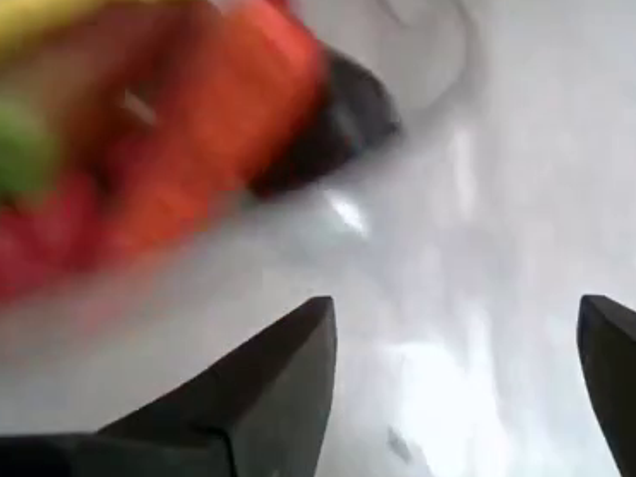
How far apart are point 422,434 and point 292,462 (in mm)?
142

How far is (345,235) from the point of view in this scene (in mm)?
234

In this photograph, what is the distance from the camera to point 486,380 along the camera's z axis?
216mm

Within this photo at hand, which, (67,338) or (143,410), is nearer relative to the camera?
(143,410)

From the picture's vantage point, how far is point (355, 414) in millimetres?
211

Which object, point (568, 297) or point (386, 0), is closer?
point (568, 297)

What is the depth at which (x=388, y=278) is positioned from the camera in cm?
22.8

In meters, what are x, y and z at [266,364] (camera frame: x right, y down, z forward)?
(-0.007, 0.017, 0.078)

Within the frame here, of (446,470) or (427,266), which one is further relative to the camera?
(427,266)

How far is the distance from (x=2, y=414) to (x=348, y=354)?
0.397 ft

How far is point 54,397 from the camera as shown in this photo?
0.211m

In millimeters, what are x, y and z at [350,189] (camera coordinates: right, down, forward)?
(15, -21, 240)

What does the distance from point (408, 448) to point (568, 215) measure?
0.411ft

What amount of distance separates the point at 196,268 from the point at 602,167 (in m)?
0.191

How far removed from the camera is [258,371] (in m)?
0.076

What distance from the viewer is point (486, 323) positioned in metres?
0.223

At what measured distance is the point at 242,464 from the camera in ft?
0.209
